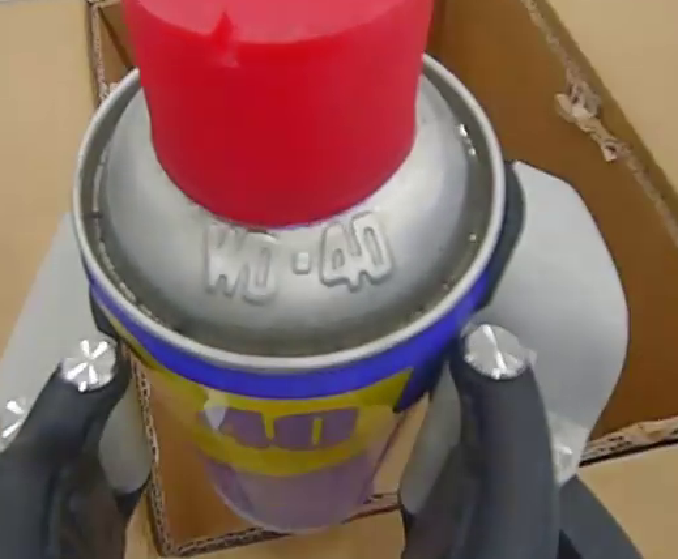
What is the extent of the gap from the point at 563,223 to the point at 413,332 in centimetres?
3.9

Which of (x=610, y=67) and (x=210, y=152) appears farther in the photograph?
(x=610, y=67)

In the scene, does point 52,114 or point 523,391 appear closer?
point 523,391

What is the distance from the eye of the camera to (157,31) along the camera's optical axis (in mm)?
61

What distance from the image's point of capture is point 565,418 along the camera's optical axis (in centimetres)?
9.5

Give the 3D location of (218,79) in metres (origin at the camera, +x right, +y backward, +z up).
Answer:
(-0.013, -0.061, 0.020)

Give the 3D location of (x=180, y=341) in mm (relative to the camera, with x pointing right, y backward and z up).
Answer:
(-22, -82, -9)

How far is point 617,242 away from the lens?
0.31 metres

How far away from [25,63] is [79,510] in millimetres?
296

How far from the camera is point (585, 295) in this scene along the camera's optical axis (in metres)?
0.10

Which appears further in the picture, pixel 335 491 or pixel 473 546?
pixel 335 491

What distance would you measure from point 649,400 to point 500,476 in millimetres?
294

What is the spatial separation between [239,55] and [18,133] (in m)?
0.28

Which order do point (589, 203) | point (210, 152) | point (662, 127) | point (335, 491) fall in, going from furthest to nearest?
point (589, 203) > point (662, 127) > point (335, 491) > point (210, 152)

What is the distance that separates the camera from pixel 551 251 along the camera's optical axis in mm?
103

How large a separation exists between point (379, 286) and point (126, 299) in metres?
0.03

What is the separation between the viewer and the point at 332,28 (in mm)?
59

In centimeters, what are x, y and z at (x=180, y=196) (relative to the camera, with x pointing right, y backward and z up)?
(-2.2, -8.2, 1.1)

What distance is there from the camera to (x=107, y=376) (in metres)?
0.09

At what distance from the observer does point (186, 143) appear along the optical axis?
7.2cm

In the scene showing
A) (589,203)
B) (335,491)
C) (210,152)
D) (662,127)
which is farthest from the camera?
(589,203)

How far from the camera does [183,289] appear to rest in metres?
0.08

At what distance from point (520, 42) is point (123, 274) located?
0.30m
